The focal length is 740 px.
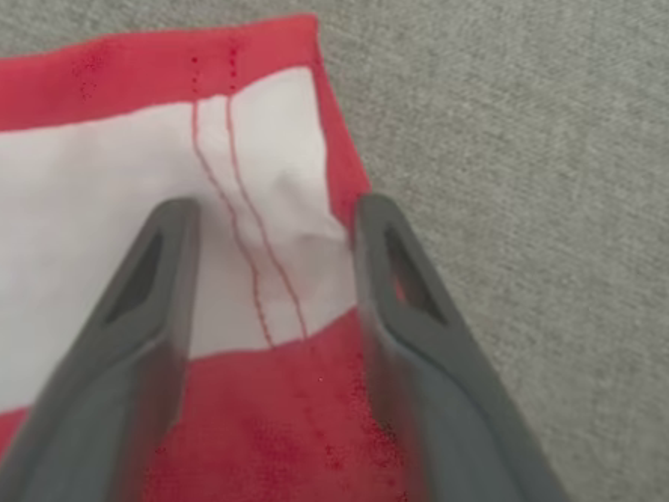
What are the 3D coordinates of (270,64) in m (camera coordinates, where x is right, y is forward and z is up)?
(-0.010, 0.119, 0.031)

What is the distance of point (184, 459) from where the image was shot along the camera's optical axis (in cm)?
10.5

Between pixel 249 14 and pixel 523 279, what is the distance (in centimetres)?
6.3

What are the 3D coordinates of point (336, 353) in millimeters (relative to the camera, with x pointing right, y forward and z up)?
(0, 114, -15)

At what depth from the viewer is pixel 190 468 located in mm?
105

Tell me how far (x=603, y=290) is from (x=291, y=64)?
6.4cm

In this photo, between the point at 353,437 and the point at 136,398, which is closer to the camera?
the point at 136,398

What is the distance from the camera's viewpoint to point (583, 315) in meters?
0.122

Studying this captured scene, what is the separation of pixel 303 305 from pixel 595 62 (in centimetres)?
7.2

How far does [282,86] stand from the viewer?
119 millimetres

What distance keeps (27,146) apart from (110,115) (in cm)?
1.3

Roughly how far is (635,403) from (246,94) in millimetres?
80

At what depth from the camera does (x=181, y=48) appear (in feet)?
0.382

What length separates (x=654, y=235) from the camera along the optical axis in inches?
5.10

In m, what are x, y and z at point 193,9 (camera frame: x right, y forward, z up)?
(-0.023, 0.119, 0.040)

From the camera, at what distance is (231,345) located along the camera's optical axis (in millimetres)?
112

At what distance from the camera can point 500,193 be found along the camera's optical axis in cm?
12.4

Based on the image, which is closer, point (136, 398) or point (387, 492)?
point (136, 398)

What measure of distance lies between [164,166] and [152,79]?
1.5 centimetres

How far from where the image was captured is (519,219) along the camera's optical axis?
0.124 m
